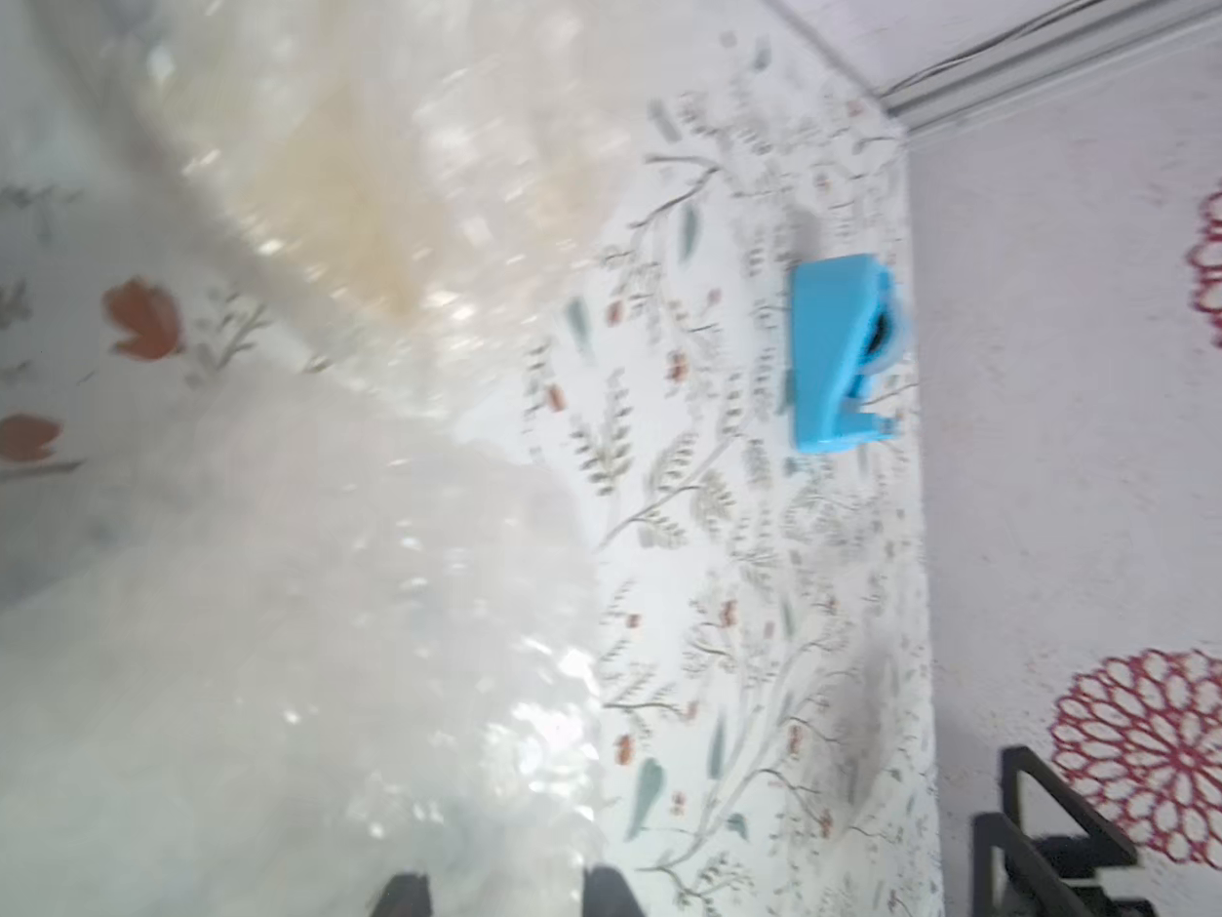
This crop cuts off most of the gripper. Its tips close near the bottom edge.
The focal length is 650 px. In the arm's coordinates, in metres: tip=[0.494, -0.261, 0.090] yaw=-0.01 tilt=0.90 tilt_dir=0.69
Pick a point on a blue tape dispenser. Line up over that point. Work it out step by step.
Blue tape dispenser: pixel (841, 354)
Going straight down, the gripper lands at: (315, 787)
Offset right in the picture ≈ 0.275 m
Offset up in the picture ≈ 0.152 m
Picture right, in the arm's axes = (cos(yaw), sin(yaw)) = (cos(-0.01), sin(-0.01)) = (1.000, -0.010)
Picture up, in the arm's axes = (-sin(yaw), cos(yaw)) = (0.010, 1.000)
Move = offset right × picture right + offset up × picture up = 0.275 × (1.000, -0.010) + 0.152 × (0.010, 1.000) = (0.277, 0.149) m
New position = tip + move = (0.494, -0.261) + (0.277, 0.149) = (0.771, -0.112) m
Length of the move = √(0.277² + 0.149²) = 0.315 m
Lined up before moving (within 0.02 m)? 0.315 ≥ 0.02, so no
